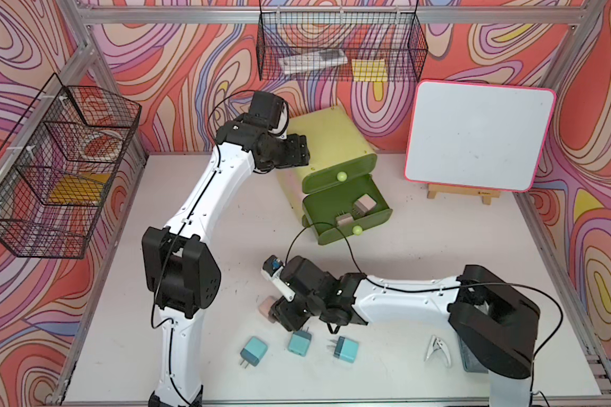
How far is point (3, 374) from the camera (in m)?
0.71
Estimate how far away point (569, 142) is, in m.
1.00
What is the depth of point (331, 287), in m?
0.70
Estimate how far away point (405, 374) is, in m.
0.82
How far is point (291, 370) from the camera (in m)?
0.83
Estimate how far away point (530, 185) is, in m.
1.05
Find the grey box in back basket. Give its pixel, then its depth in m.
(306, 62), 0.908 m
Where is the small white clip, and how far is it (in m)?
(436, 343), 0.839 m
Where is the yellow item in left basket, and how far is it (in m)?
(71, 188), 0.728 m
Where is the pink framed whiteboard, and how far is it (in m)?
(461, 133), 1.027 m
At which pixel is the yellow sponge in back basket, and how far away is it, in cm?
(376, 66), 91.9 cm
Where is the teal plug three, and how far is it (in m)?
(346, 349), 0.841 m
